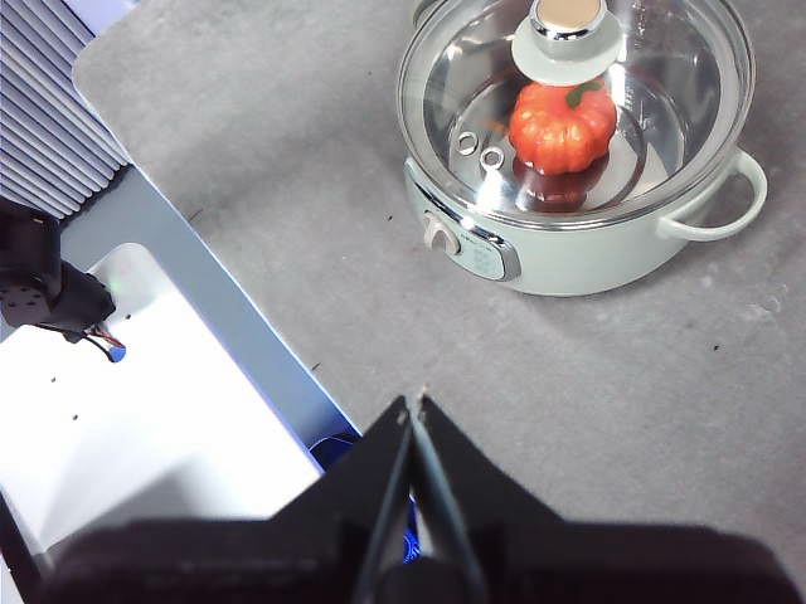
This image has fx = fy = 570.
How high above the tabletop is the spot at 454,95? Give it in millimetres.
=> 77
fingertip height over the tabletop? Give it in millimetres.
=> 334
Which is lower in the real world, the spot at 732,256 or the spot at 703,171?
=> spot at 732,256
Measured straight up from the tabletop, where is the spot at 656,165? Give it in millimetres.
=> 34
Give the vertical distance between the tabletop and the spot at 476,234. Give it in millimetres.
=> 110
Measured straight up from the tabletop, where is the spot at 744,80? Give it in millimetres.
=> 139
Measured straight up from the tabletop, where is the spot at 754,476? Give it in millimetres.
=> 0
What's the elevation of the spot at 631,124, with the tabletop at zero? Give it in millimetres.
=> 37
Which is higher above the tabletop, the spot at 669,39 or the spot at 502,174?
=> spot at 669,39
